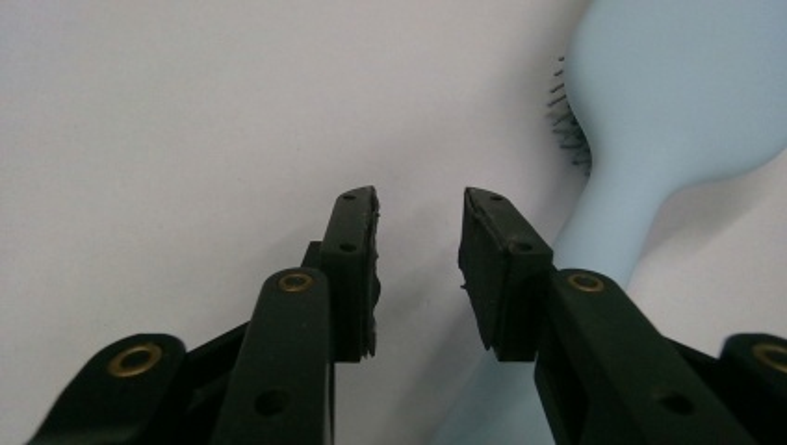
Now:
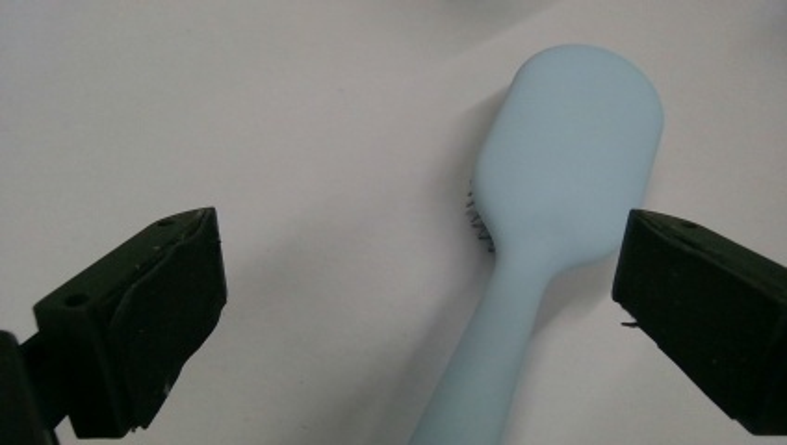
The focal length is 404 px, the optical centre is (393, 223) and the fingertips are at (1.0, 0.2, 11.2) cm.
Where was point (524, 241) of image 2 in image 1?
[637, 147]
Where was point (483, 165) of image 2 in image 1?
[579, 56]
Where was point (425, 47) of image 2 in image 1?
out of view
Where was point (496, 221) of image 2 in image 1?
[599, 121]
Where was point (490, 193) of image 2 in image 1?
[591, 88]
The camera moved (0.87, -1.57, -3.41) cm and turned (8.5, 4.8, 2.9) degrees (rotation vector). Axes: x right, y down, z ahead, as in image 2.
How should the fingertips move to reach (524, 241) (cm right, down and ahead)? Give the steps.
Same point in image 1: (637, 147)
Lens distortion: small
Corrected for the turn = (637, 147) rotated by (-8.5, -4.8, -2.9) degrees = (587, 199)
Parallax in x = 587 - 524 = 63 px
Pixels from centre = 587 - 393 = 194 px
Depth = (focal length * move right - pixels from centre * move ahead) / parallax = (404 * 0.87 - 194 * (-3.41)) / 63 = (351.48 - (-661.54)) / 63 = 1013.02 / 63 = 16.1 cm
Right of the camera = (x - centre x) * depth / focal length = (524 - 393) * 16.1 / 404 = 5.2 cm
Down from the camera = (y - centre y) * depth / focal length = (241 - 223) * 16.1 / 404 = 0.7 cm
Offset = (right, down, depth) - fingertips = (5.2, 0.7, 16.1) - (1.0, 0.2, 11.2) = (4.2, 0.5, 4.9) cm
Is that point where the fingertips would close? no
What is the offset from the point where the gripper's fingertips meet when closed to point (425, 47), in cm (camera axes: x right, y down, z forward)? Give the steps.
Same point in image 1: out of view, so can't triangulate
Depth by eye ~ 25.3 cm
Right of the camera = (x - centre x) * depth / focal length = (425 - 393) * 25.3 / 404 = 2.0 cm
Down from the camera = (y - centre y) * depth / focal length = (47 - 223) * 25.3 / 404 = -11.0 cm
Offset = (right, down, depth) - fingertips = (2.0, -11.0, 25.3) - (1.0, 0.2, 11.2) = (1.0, -11.2, 14.1) cm
Is that point where the fingertips would close? no
